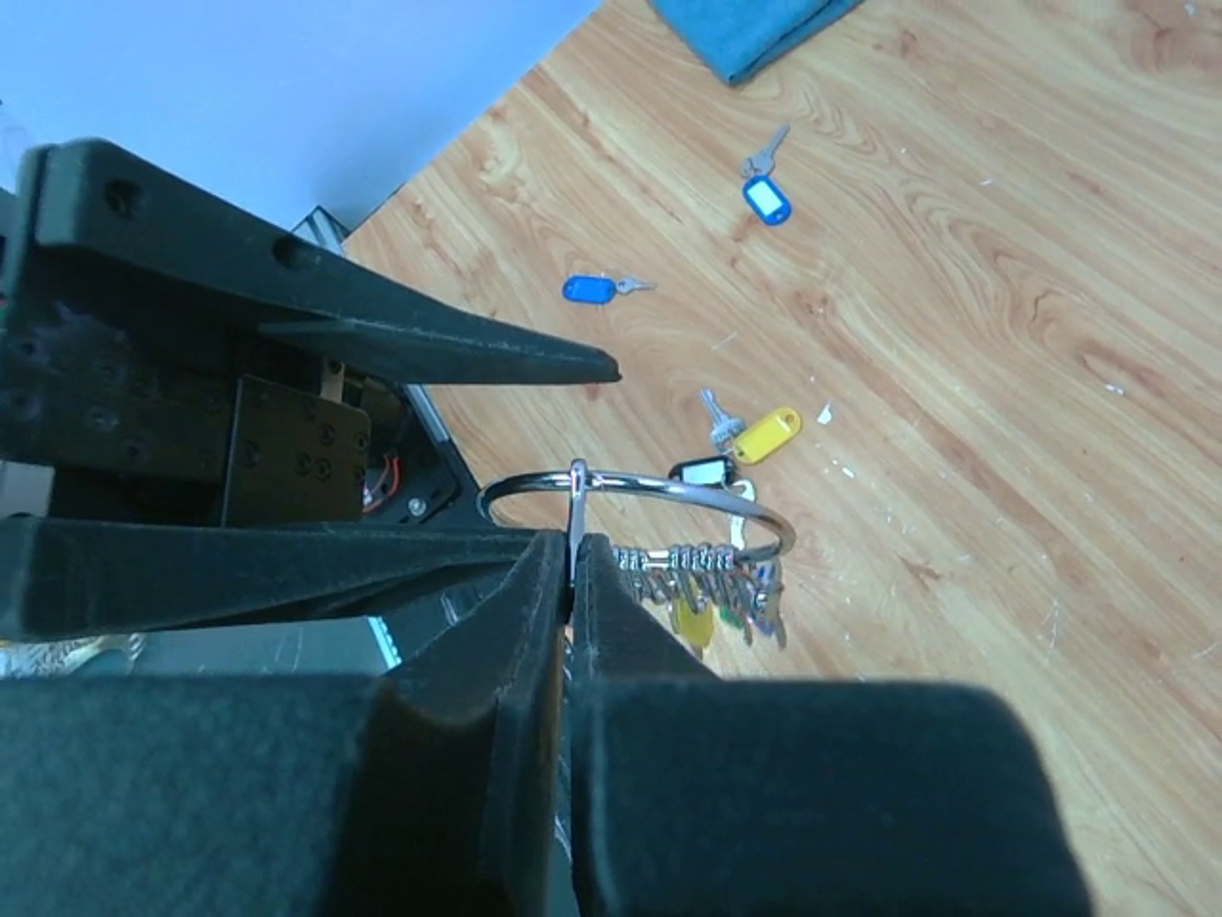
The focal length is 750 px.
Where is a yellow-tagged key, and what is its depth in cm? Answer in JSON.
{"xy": [778, 428], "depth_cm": 48.9}
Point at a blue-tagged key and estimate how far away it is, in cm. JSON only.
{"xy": [583, 287], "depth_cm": 59.9}
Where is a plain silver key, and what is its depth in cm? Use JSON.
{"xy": [760, 163], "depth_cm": 57.2}
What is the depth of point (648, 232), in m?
0.597
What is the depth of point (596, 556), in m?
0.127
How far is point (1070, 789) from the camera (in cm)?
36.5
